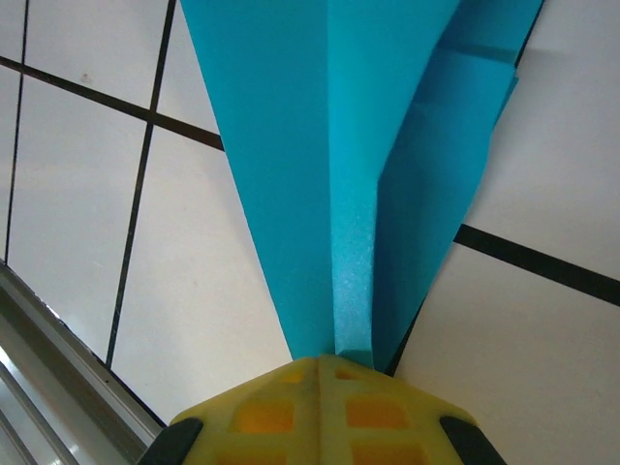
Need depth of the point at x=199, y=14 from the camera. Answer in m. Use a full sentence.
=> In camera coordinates, the point at x=199, y=14 has a depth of 0.103 m.
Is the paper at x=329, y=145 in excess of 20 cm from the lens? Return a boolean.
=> False
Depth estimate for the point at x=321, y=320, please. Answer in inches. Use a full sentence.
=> In this image, the depth of the point at x=321, y=320 is roughly 3.5 in.
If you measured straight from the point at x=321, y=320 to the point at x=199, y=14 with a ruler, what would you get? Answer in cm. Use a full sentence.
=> A string stretched from the point at x=321, y=320 to the point at x=199, y=14 would measure 8.8 cm.
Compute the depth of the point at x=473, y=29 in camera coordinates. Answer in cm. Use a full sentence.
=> The depth of the point at x=473, y=29 is 6.7 cm.
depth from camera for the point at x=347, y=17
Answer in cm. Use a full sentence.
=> In camera coordinates, the point at x=347, y=17 has a depth of 7.8 cm.
